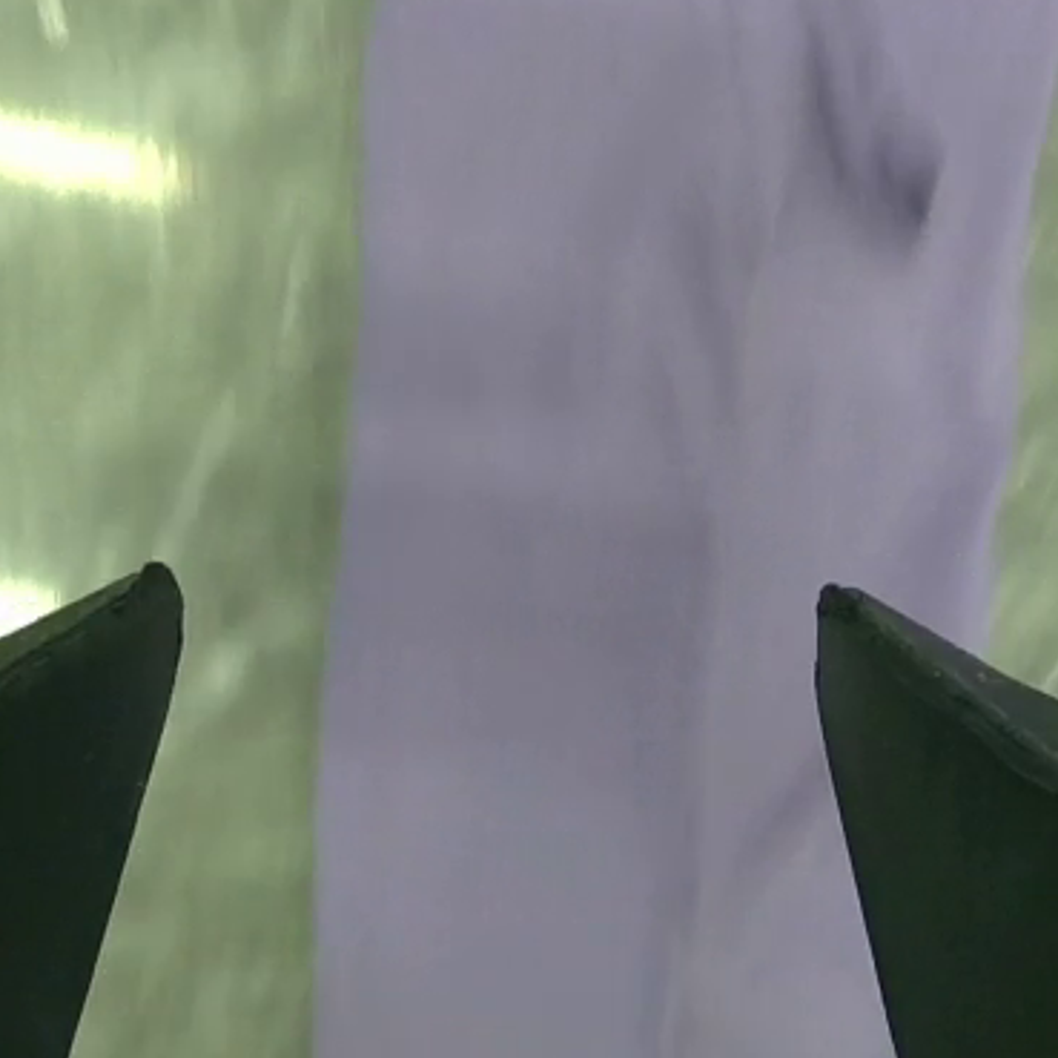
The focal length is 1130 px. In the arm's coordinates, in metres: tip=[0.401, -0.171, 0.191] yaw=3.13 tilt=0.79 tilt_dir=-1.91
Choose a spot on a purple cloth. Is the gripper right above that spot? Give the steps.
Purple cloth: pixel (718, 50)
Where the gripper would land: (324, 447)
Offset right in the image ≈ 0.117 m
Offset up in the image ≈ 0.116 m
Image right, in the arm's axes = (cos(yaw), sin(yaw)) = (cos(3.13), sin(3.13)) = (-1.000, 0.012)
Image up, in the arm's axes = (-sin(yaw), cos(yaw)) = (-0.012, -1.000)
Move = offset right × image right + offset up × image up = 0.117 × (-1.000, 0.012) + 0.116 × (-0.012, -1.000) = (-0.118, -0.115) m
Goal = tip + move = (0.401, -0.171) + (-0.118, -0.115) = (0.283, -0.286) m
Distance to move = √((-0.118)² + (-0.115)²) = 0.165 m
Lined up (within 0.02 m)? 0.165 ≥ 0.02, so no
